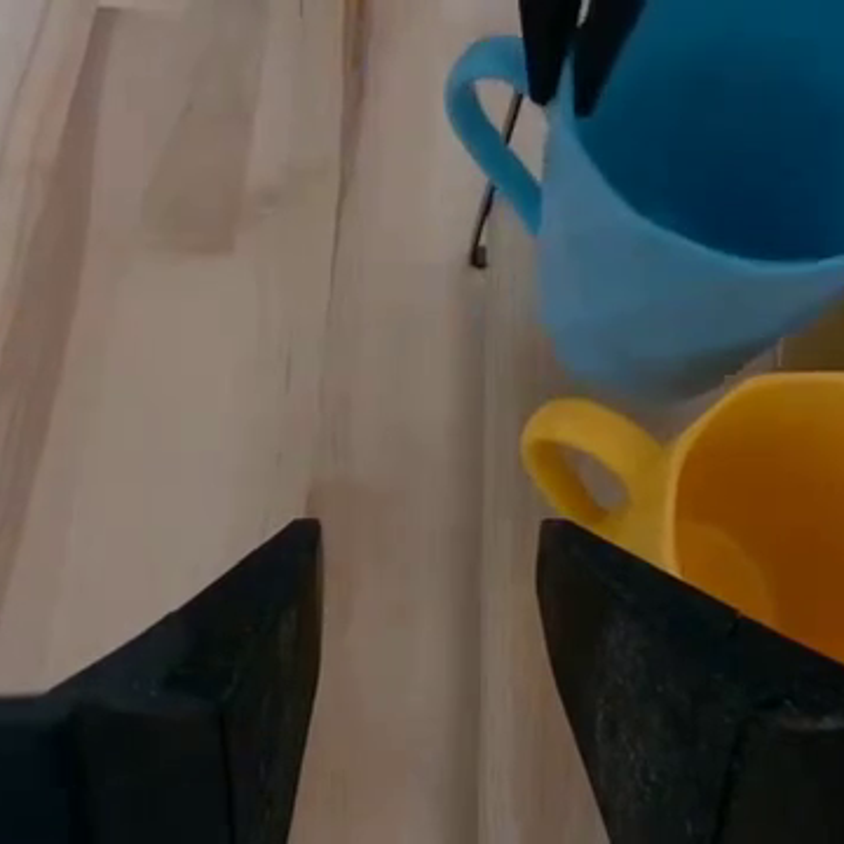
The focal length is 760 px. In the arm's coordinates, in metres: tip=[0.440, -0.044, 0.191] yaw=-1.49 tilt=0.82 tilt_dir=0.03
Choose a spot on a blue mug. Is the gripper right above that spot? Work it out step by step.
Blue mug: pixel (756, 167)
Where the gripper would land: (373, 717)
Offset right in the picture ≈ 0.101 m
Offset up in the picture ≈ 0.131 m
Picture right, in the arm's axes = (cos(yaw), sin(yaw)) = (cos(-1.49), sin(-1.49)) = (0.081, -0.997)
Picture up, in the arm's axes = (-sin(yaw), cos(yaw)) = (0.997, 0.081)
Move = offset right · picture right + offset up · picture up = 0.101 · (0.081, -0.997) + 0.131 · (0.997, 0.081) = (0.139, -0.090) m
Goal = tip + move = (0.440, -0.044) + (0.139, -0.090) = (0.579, -0.134) m
Length of the move = √(0.139² + (-0.090)²) = 0.166 m
Lined up (within 0.02 m)? 0.166 ≥ 0.02, so no
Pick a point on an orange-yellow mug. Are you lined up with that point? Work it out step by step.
Orange-yellow mug: pixel (824, 505)
Where the gripper would land: (373, 717)
Offset right in the picture ≈ 0.124 m
Offset up in the picture ≈ 0.046 m
Picture right, in the arm's axes = (cos(yaw), sin(yaw)) = (cos(-1.49), sin(-1.49)) = (0.081, -0.997)
Picture up, in the arm's axes = (-sin(yaw), cos(yaw)) = (0.997, 0.081)
Move = offset right · picture right + offset up · picture up = 0.124 · (0.081, -0.997) + 0.046 · (0.997, 0.081) = (0.056, -0.120) m
Goal = tip + move = (0.440, -0.044) + (0.056, -0.120) = (0.496, -0.164) m
Length of the move = √(0.056² + (-0.120)²) = 0.132 m
Lined up (within 0.02 m)? 0.132 ≥ 0.02, so no
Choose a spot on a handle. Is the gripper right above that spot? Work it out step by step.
Handle: pixel (491, 59)
Where the gripper would land: (373, 717)
Offset right in the picture ≈ 0.022 m
Offset up in the picture ≈ 0.147 m
Picture right, in the arm's axes = (cos(yaw), sin(yaw)) = (cos(-1.49), sin(-1.49)) = (0.081, -0.997)
Picture up, in the arm's axes = (-sin(yaw), cos(yaw)) = (0.997, 0.081)
Move = offset right · picture right + offset up · picture up = 0.022 · (0.081, -0.997) + 0.147 · (0.997, 0.081) = (0.148, -0.010) m
Goal = tip + move = (0.440, -0.044) + (0.148, -0.010) = (0.588, -0.054) m
Length of the move = √(0.148² + (-0.010)²) = 0.148 m
Lined up (within 0.02 m)? 0.148 ≥ 0.02, so no
